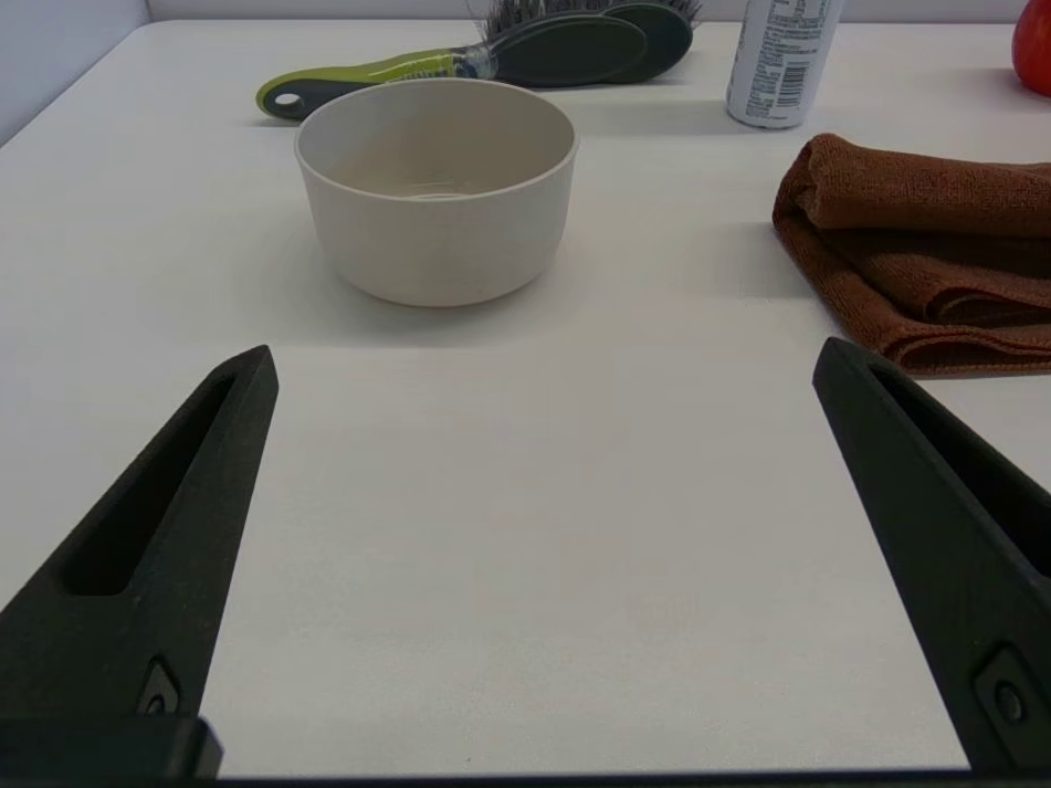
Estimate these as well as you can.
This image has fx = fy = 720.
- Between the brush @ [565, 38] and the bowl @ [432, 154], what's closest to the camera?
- The bowl is the nearer one.
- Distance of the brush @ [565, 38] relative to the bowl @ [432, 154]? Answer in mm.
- That's roughly 166 millimeters.
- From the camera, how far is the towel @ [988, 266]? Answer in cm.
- Somewhere near 28.3 centimeters.
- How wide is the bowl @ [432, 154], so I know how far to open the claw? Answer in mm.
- Just about 100 millimeters.
